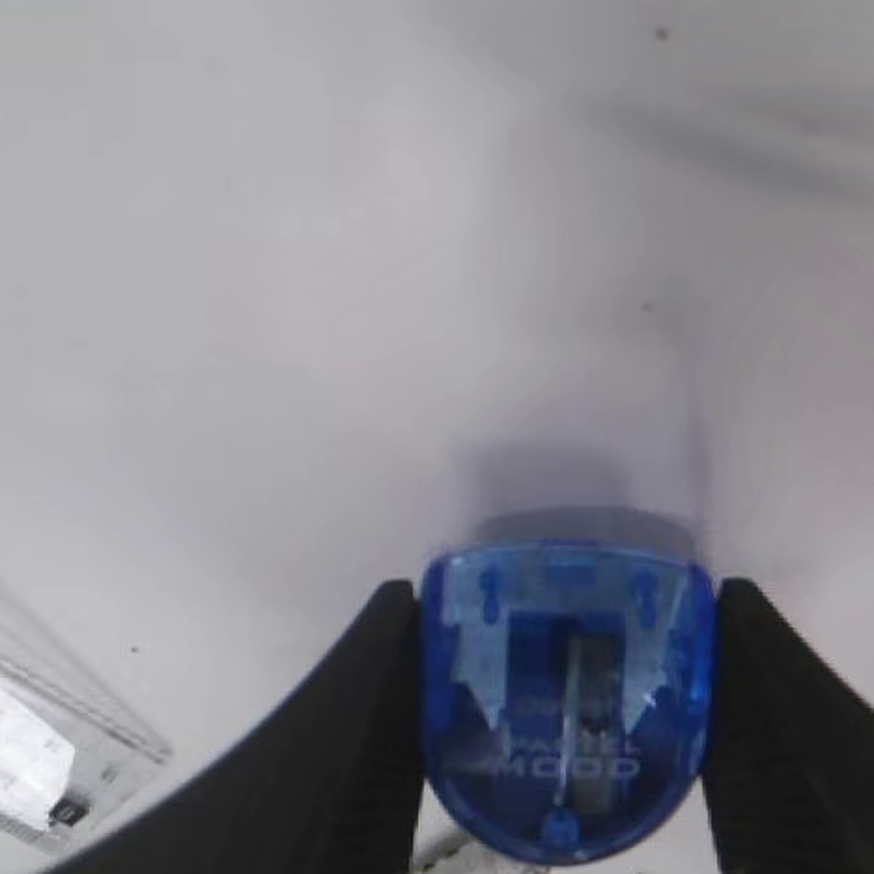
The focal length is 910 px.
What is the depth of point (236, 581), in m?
0.122
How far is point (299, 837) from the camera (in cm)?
6.7
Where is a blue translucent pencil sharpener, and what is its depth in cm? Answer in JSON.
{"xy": [568, 648], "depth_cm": 10.5}
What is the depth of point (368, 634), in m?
0.100
